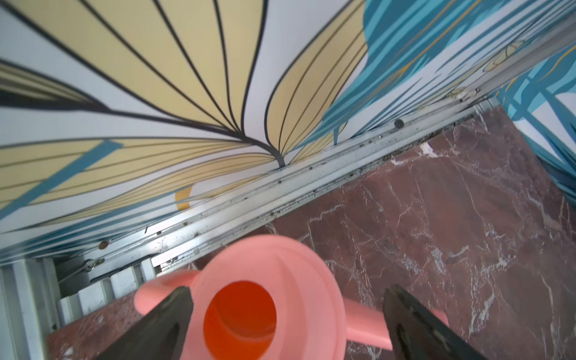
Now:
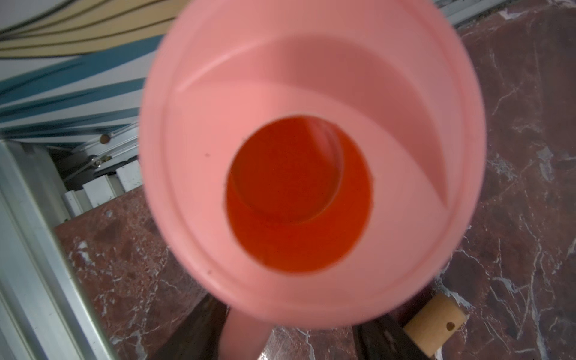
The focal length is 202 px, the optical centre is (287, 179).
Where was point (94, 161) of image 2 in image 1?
[88, 265]
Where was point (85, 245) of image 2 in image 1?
[71, 351]
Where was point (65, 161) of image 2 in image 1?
[62, 266]
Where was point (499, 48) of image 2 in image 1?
[394, 182]
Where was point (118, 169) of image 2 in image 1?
[112, 275]
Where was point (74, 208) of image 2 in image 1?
[65, 314]
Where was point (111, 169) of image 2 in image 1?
[106, 276]
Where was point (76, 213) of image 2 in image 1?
[67, 319]
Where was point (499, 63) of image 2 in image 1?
[395, 192]
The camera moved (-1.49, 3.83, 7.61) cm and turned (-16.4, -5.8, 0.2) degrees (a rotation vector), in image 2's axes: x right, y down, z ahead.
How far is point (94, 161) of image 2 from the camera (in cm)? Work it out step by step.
Match in image 1: (88, 265)
Lens distortion: small
Without the rotation = (88, 265) rotated by (16.4, 5.8, -0.2) degrees = (137, 199)
Parallax in x = 137 - 94 = 43 px
Pixels from centre = 137 - 287 = -150 px
Depth = (focal length * move right - pixels from centre * move ahead) / parallax = (202 * (-1.49) - (-150) * 7.61) / 43 = (-300.98 - (-1141.5)) / 43 = 840.52 / 43 = 19.5 cm
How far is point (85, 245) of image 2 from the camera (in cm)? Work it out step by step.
Match in image 1: (71, 351)
Lens distortion: small, but non-square pixels can throw off triangulation
Depth by eye: about 15.8 cm
